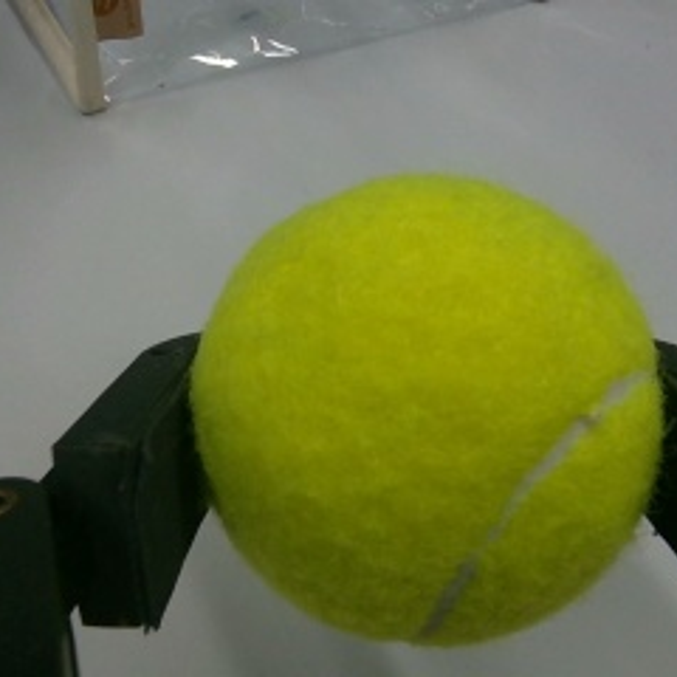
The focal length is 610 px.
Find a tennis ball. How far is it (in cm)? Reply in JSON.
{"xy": [427, 407], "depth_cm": 6.7}
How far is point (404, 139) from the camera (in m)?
0.258
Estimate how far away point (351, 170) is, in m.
0.244
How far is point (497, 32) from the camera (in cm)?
30.8
